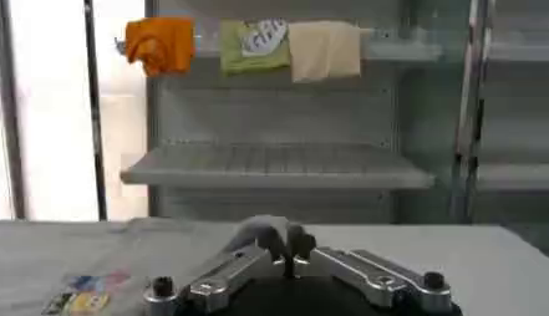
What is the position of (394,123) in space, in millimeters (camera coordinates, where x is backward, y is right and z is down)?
(-1524, 442, -127)

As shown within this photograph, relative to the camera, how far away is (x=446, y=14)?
1.130 meters

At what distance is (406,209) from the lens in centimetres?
146.7

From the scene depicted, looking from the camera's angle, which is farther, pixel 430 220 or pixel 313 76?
pixel 430 220

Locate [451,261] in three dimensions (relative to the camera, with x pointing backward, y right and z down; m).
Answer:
(-0.535, 0.230, 0.135)

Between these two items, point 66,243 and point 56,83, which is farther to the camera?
point 56,83

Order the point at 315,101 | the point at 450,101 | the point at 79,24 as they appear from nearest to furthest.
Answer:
1. the point at 450,101
2. the point at 315,101
3. the point at 79,24

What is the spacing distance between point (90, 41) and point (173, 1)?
0.547 metres

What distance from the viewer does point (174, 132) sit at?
5.069ft

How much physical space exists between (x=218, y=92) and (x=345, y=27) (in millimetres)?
576

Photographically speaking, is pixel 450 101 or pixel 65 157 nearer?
pixel 450 101

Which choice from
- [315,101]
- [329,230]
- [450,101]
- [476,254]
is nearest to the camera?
[476,254]

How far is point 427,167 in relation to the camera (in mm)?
1270

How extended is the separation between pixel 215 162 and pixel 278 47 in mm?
412

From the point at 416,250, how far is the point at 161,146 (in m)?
1.138

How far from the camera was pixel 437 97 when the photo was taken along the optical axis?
1.182m

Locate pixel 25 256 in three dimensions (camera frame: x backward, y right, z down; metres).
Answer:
(-0.528, -0.321, 0.127)

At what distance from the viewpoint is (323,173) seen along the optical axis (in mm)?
1189

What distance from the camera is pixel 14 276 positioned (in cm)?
48.3

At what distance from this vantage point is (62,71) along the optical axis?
1735mm

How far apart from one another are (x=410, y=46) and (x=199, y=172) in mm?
690

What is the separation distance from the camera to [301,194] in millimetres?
1551

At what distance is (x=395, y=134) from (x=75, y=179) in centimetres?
138.0
